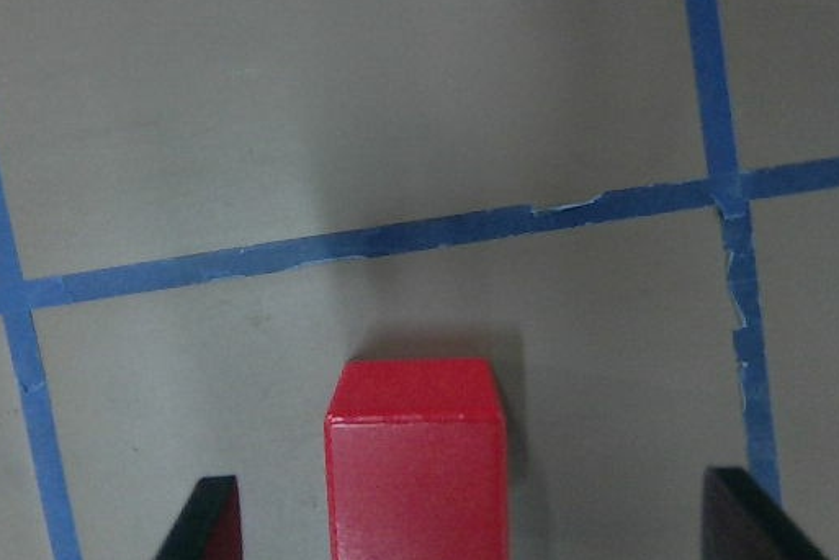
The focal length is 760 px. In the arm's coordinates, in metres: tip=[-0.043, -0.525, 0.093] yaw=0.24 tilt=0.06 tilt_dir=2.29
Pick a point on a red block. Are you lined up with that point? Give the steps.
Red block: pixel (414, 426)
Going straight down, the gripper lands at: (458, 420)
Offset right in the picture ≈ -0.013 m
Offset up in the picture ≈ -0.001 m
Picture right, in the arm's axes = (cos(yaw), sin(yaw)) = (cos(0.24), sin(0.24)) = (0.971, 0.238)
Picture up, in the arm's axes = (-sin(yaw), cos(yaw)) = (-0.238, 0.971)
Move = offset right × picture right + offset up × picture up = -0.013 × (0.971, 0.238) + (-0.001) × (-0.238, 0.971) = (-0.012, -0.004) m
Target = tip + move = (-0.043, -0.525) + (-0.012, -0.004) = (-0.055, -0.529) m
Distance to move = √((-0.012)² + (-0.004)²) = 0.013 m
Lined up (within 0.02 m)? 0.013 < 0.02, so yes
